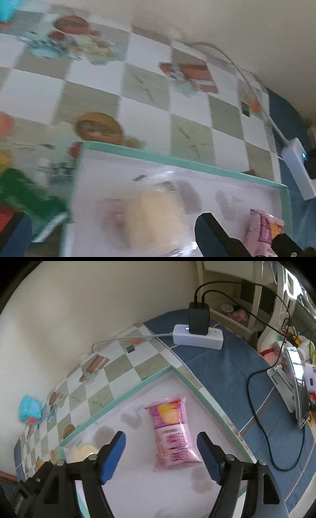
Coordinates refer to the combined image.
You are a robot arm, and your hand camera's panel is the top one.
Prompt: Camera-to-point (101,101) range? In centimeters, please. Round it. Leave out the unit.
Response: 25

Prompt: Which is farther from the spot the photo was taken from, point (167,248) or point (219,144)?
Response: point (219,144)

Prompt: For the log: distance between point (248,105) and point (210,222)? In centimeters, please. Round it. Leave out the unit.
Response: 33

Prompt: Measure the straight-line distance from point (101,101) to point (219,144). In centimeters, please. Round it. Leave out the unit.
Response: 17

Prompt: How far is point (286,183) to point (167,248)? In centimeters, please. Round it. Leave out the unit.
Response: 29

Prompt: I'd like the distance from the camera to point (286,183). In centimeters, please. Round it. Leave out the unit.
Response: 35

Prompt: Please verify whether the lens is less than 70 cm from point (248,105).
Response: Yes.

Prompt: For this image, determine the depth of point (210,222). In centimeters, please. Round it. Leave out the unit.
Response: 10

